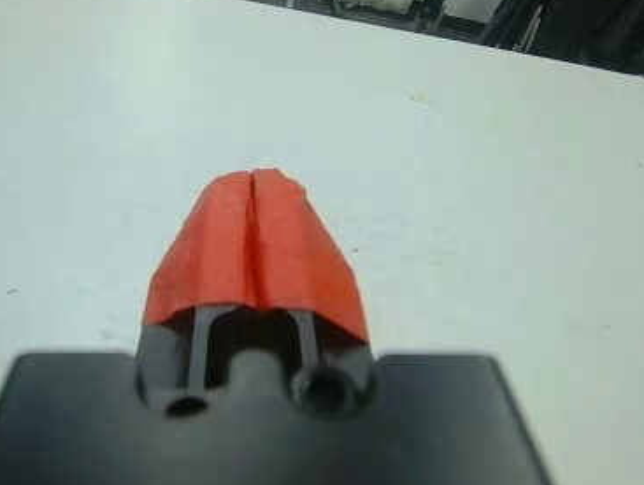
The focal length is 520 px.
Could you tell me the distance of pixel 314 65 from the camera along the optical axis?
0.454m

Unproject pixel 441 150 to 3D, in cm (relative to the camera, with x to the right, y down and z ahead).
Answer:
(7.9, -6.2, 36.7)

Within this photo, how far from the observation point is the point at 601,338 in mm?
247

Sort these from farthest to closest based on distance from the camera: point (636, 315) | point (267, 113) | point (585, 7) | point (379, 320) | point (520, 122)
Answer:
point (585, 7) > point (520, 122) > point (267, 113) > point (636, 315) > point (379, 320)

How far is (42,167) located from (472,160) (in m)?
0.267

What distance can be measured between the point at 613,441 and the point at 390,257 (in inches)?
4.34

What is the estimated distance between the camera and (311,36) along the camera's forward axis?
0.520 m

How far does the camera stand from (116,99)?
1.097 ft

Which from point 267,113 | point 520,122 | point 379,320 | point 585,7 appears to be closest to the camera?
point 379,320

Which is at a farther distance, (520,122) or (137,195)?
(520,122)

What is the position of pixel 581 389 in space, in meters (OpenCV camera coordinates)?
(0.100, 0.057, 0.221)

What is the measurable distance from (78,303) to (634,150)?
41.6cm

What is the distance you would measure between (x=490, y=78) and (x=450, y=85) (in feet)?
0.183

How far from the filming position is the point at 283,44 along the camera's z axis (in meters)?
0.485

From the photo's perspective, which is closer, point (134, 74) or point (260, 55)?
point (134, 74)

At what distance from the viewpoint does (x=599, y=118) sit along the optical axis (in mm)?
473

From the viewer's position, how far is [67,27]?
425mm

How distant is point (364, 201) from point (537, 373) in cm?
12.2

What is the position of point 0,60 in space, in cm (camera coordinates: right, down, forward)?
(-23.3, -13.3, 35.1)

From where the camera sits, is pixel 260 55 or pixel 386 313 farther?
pixel 260 55

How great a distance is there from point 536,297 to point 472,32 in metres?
3.283

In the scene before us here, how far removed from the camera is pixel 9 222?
22.0 centimetres

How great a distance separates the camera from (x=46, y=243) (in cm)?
21.5
